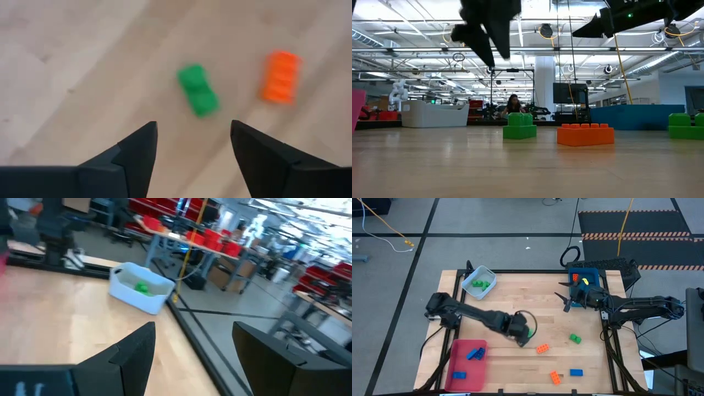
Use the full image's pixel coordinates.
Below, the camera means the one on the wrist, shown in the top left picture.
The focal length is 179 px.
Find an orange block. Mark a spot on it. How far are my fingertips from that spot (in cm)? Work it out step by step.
Where the fingertips would meet: pixel (194, 131), depth ≈ 11.0 cm
Orange block: pixel (281, 76), depth ≈ 22.1 cm
Forward = object depth - fingertip depth = 22.1 - 11.0 = 11.1 cm
Right of the fingertips ≈ 12.0 cm
Down from the fingertips ≈ -4.9 cm
Distance = √(forward² + right² + down²) = √(11.1² + 12.0² + (-4.9)²) = 17.1 cm
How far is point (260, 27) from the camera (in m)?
0.243
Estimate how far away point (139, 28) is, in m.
0.230
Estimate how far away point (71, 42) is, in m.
0.222
